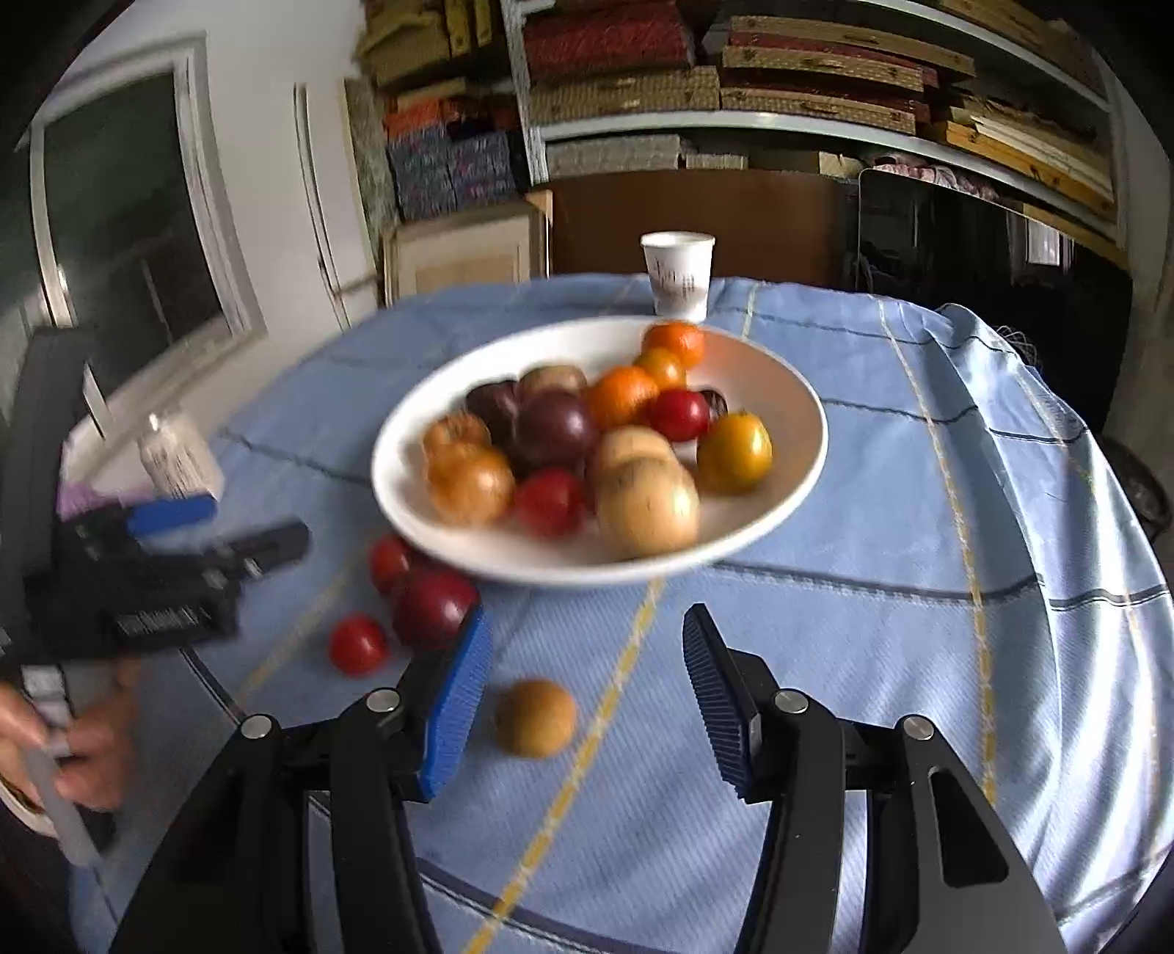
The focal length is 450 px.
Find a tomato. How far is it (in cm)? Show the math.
Pixel: (548, 501)
Endpoints: (550, 468), (550, 537)
Apparent size = 537 − 468 = 69 px
Actual size ≈ 3.1 cm
Distance from the camera = focal length × actual size ÷ apparent size = 450 × 3.1 ÷ 69 = 20.2 cm
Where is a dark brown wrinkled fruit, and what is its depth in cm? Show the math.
Pixel: (556, 432)
Endpoints: (515, 430), (597, 429)
Apparent size = √((597 − 515)² + (430 − 429)²) = 82 px
Actual size ≈ 3.8 cm
Distance from the camera = focal length × actual size ÷ apparent size = 450 × 3.8 ÷ 82 = 20.9 cm
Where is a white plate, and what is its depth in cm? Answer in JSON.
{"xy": [760, 382], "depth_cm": 27.2}
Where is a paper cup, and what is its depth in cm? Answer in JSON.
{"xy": [679, 260], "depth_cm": 37.8}
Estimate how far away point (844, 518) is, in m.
0.208
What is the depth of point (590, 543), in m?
0.203
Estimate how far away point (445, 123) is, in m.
1.095
